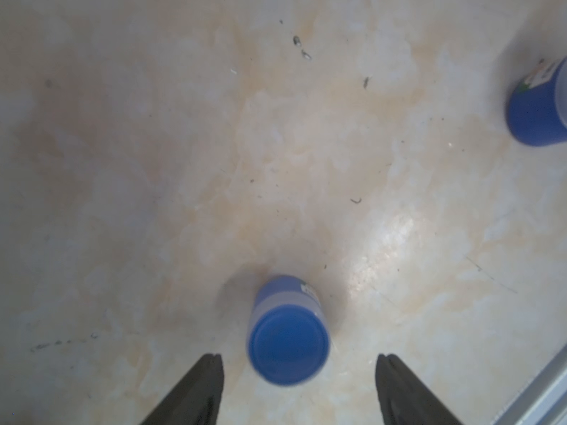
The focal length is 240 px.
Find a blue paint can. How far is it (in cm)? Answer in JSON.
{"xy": [288, 332], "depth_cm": 8.6}
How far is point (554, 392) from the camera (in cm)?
12.7
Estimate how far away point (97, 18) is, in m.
0.098
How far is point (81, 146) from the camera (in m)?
0.103
